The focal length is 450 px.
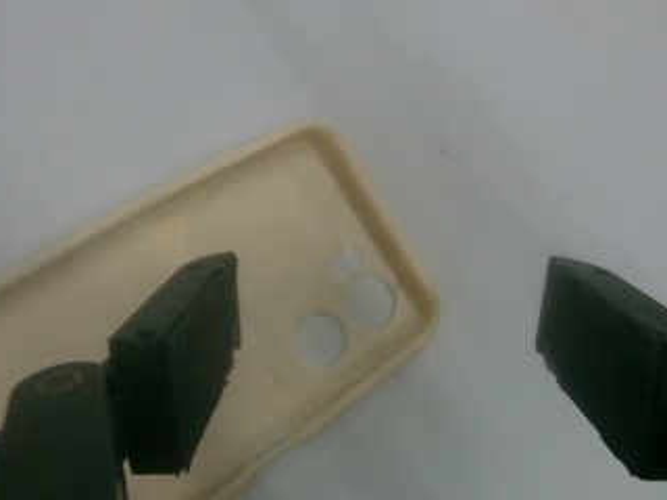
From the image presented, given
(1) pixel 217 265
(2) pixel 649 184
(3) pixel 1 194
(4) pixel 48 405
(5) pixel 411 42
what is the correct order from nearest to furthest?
(4) pixel 48 405 → (1) pixel 217 265 → (3) pixel 1 194 → (5) pixel 411 42 → (2) pixel 649 184

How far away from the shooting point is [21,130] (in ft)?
0.42

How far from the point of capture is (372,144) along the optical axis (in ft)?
0.51

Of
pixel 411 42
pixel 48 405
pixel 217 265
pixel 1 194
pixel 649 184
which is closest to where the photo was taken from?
pixel 48 405

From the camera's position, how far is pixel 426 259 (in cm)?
15.7

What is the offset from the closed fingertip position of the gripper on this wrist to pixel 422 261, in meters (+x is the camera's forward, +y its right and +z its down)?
(0.043, 0.018, -0.003)

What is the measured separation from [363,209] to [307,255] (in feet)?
0.08

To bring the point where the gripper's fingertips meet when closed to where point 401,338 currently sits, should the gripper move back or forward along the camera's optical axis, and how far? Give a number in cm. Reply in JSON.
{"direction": "forward", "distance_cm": 4.0}

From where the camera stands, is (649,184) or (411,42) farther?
(649,184)

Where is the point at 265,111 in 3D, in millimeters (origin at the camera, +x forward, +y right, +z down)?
(147, -22, -45)

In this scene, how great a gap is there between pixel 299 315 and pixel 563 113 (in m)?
0.13

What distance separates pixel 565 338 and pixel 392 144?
0.09 meters

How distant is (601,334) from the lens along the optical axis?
0.08 metres

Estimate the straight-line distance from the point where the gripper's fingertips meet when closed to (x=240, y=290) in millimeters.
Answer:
49

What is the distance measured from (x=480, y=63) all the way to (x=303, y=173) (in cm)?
8.4

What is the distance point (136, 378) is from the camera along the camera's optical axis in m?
0.07

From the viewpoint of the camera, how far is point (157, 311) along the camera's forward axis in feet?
0.25

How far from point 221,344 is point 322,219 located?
0.219ft

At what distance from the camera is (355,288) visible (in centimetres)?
14.9

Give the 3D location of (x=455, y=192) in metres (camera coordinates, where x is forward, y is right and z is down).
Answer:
(0.163, 0.044, -0.021)

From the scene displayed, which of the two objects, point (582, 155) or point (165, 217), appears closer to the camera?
point (165, 217)

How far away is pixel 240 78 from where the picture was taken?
0.14 m

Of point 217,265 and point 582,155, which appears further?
point 582,155

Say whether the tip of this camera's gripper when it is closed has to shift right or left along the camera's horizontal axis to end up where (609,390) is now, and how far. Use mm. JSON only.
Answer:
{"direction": "right", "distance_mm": 35}

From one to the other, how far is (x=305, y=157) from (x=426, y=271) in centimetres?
5.6

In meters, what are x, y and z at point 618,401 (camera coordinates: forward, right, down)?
(0.074, 0.047, 0.025)

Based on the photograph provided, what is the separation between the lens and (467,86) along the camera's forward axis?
0.17m
